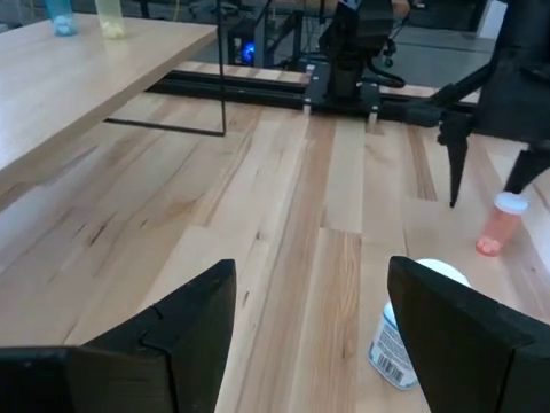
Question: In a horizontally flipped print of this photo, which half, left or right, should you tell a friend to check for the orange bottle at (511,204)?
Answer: Left

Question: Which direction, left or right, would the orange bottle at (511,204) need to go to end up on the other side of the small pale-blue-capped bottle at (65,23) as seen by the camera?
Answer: Left

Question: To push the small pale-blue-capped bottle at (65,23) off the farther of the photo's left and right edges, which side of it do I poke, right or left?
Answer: Left

